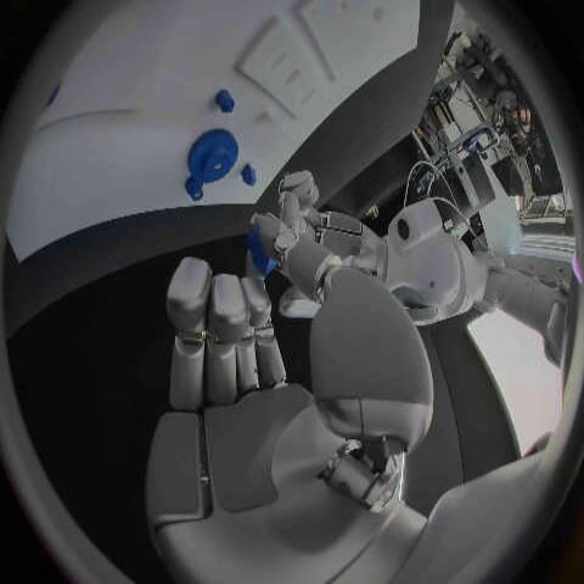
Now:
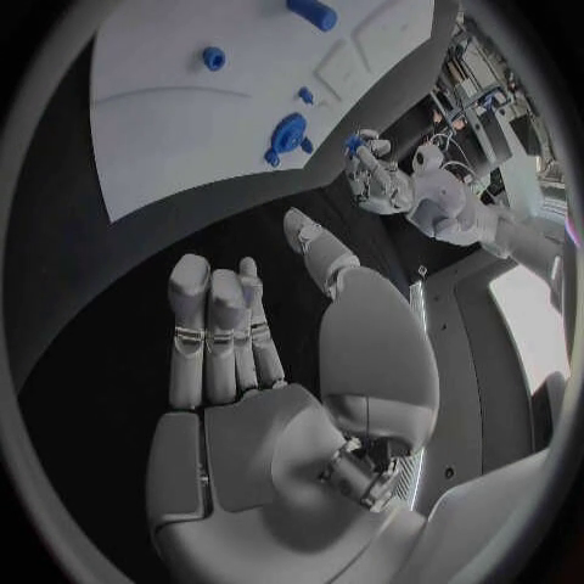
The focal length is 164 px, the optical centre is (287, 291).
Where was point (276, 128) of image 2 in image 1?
[192, 149]
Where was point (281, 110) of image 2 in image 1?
[194, 124]
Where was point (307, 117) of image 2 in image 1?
[237, 135]
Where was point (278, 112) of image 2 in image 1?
[190, 128]
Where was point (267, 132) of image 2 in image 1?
[181, 154]
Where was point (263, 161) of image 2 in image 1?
[184, 192]
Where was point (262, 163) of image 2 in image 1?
[186, 195]
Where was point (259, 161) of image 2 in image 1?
[180, 192]
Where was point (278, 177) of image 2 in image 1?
[222, 211]
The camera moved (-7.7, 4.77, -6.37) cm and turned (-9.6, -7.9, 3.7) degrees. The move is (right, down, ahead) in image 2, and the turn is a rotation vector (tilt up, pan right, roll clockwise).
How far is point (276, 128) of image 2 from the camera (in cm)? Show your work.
In image 1: (192, 149)
Lens distortion: too large to triangulate
Depth ≈ 18.8 cm
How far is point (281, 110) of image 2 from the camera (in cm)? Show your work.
In image 1: (194, 124)
Lens distortion: too large to triangulate
Depth ≈ 16.4 cm
